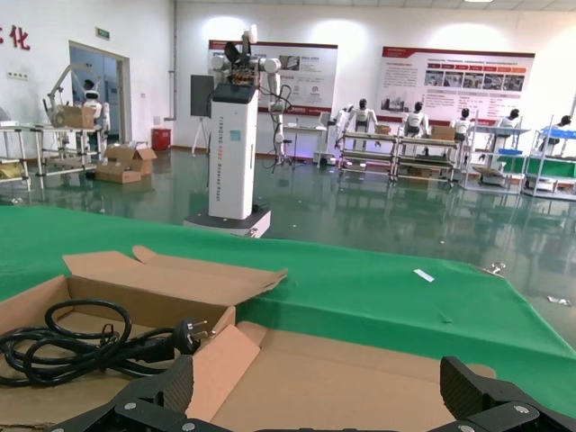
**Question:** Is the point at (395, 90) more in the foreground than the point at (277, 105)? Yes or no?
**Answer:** No

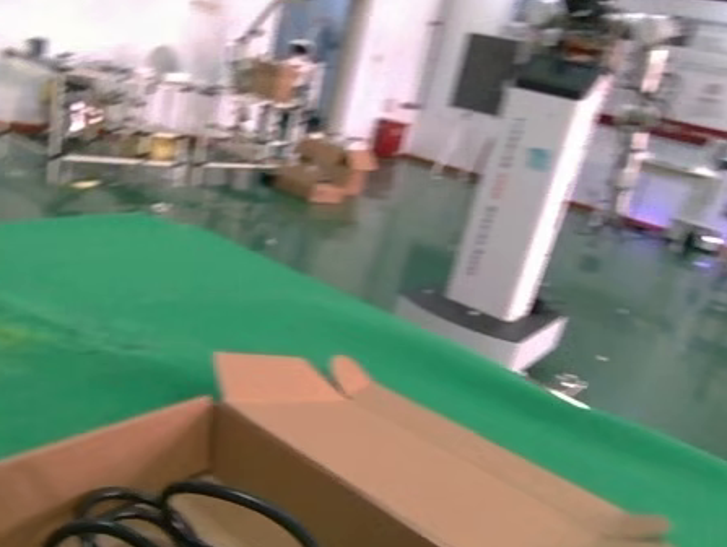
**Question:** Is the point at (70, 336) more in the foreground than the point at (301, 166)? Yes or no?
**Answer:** Yes

